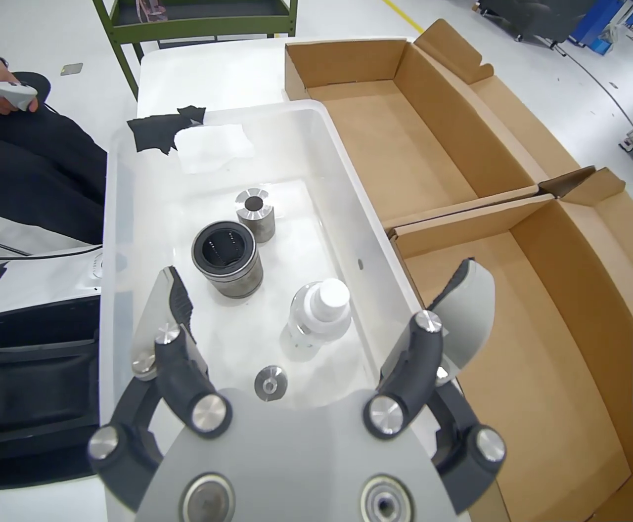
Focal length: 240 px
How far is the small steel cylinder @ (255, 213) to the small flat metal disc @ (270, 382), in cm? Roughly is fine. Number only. 15
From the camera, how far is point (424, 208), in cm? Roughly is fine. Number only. 30
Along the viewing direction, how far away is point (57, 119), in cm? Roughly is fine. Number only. 47
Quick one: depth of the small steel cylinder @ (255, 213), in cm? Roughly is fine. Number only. 23
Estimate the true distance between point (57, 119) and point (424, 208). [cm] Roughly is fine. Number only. 76
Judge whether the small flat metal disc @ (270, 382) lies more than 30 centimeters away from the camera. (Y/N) N
